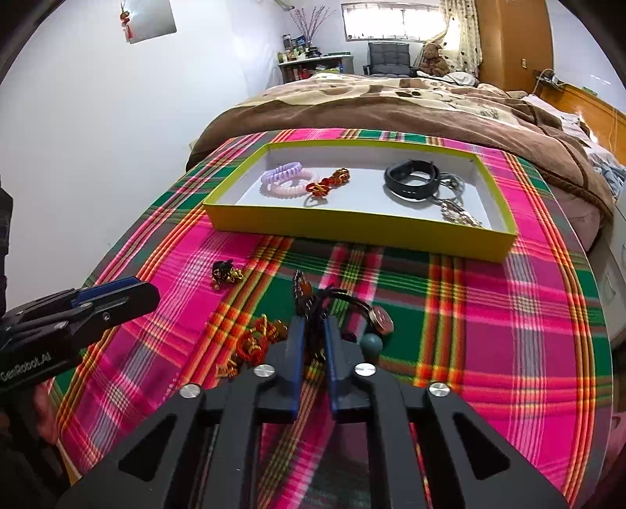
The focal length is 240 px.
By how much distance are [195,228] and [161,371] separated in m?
0.162

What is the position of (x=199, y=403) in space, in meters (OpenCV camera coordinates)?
(-0.035, 0.044, 0.060)

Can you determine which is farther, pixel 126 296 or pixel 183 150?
pixel 183 150

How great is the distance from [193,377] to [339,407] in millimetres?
116

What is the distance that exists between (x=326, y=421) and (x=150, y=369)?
133 millimetres

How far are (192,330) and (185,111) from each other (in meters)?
1.733

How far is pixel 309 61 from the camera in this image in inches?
76.47

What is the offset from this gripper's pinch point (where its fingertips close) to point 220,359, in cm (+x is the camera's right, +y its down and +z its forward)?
(-6.1, 2.7, 1.4)

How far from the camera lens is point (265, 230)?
0.698ft

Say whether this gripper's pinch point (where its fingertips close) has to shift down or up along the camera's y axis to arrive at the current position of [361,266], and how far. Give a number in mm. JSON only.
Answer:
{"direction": "up", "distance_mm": 34}

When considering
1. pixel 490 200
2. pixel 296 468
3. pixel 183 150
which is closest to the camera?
pixel 296 468

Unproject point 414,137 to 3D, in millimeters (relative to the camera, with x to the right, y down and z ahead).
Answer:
(170, -206, 332)

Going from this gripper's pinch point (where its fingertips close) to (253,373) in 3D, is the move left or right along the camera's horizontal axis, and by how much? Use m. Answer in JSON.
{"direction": "left", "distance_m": 0.021}

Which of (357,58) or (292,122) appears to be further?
(357,58)

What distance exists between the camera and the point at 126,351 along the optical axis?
5.95 inches

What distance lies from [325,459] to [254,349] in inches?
2.93

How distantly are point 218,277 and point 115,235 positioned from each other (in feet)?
4.519

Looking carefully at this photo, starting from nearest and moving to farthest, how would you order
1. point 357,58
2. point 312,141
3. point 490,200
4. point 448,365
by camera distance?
point 448,365 → point 490,200 → point 312,141 → point 357,58

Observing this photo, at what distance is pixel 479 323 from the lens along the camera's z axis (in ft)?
0.423

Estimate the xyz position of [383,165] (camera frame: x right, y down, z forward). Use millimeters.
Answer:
(88, -119, 270)

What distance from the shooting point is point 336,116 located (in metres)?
0.655

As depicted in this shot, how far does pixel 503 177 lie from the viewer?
0.773ft

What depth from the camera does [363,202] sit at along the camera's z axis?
8.91 inches

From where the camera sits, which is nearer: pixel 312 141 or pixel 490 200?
pixel 490 200

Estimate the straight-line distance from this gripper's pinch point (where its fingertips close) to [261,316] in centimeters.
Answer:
3.2

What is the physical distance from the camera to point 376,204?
0.723 ft

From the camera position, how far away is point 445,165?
0.241 metres
